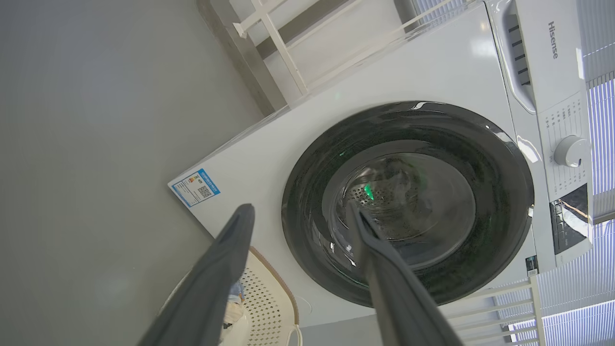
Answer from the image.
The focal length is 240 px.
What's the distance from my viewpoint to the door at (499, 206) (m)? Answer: 0.403 m
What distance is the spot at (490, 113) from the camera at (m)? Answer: 0.354 m
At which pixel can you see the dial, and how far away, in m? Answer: (569, 150), 0.359 m
